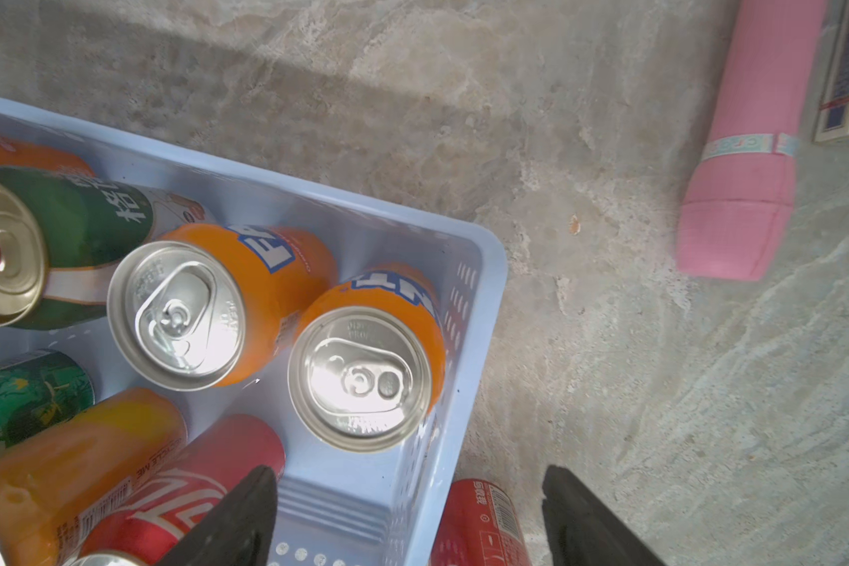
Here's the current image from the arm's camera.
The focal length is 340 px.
closer to TCP (the light-blue basket located at (x=361, y=505)/the corner orange Fanta can located at (x=368, y=356)) - the corner orange Fanta can
Up/down to aim the jaws at the pink tube located at (x=737, y=204) (camera frame) - up
fingertip approach offset of the pink tube located at (x=737, y=204) - 11.3 cm
